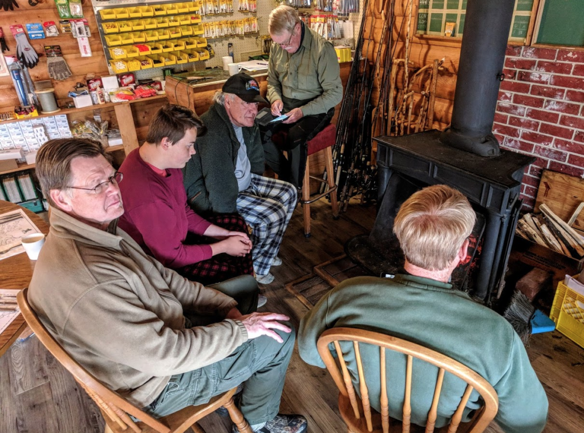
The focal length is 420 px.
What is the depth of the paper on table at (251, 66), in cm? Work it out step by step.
Edge pixels: (238, 67), (268, 63)
Physical size: about 25.6 cm
Apparent size = sqrt((268 - 238)^2 + (67 - 63)^2) = 30 px
Distance from the camera = focal length * physical size / apparent size = 420 * 25.6 / 30 = 358.4 cm
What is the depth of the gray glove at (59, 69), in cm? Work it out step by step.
Edge pixels: (48, 72), (71, 72)
Physical size: about 19.0 cm
Apparent size = 71 - 48 = 23 px
Distance from the camera = focal length * physical size / apparent size = 420 * 19.0 / 23 = 347.0 cm
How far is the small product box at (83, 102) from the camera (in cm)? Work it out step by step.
Edge pixels: (74, 103), (91, 99)
Physical size: about 15.0 cm
Apparent size = sqrt((91 - 74)^2 + (103 - 99)^2) = 17 px
Distance from the camera = focal length * physical size / apparent size = 420 * 15.0 / 17 = 370.6 cm
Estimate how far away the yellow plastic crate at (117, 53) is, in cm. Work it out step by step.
Edge pixels: (109, 52), (126, 52)
Physical size: about 15.2 cm
Apparent size = 126 - 109 = 17 px
Distance from the camera = focal length * physical size / apparent size = 420 * 15.2 / 17 = 375.5 cm
